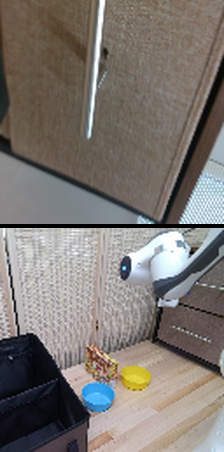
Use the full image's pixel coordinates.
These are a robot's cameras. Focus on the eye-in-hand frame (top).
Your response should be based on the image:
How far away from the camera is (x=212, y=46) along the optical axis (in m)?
0.180

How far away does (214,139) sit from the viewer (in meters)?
0.220

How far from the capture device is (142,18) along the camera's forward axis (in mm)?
186

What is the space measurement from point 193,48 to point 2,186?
547 millimetres

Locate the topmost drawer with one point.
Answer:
(132, 97)

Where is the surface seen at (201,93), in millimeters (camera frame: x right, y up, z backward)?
(82, 12, -198)

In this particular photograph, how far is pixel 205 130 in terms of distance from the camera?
219mm

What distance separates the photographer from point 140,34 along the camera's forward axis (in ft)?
0.627

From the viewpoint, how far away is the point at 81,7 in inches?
7.70

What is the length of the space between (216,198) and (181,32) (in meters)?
0.407

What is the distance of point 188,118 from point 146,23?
80mm

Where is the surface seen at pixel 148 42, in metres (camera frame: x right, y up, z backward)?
(0.032, 0.046, -0.193)

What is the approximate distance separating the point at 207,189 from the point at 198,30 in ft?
1.290

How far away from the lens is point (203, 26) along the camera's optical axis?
176 mm

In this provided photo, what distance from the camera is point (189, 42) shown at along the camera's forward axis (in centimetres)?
18.4

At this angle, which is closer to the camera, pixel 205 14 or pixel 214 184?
pixel 205 14

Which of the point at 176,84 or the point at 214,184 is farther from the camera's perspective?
the point at 214,184
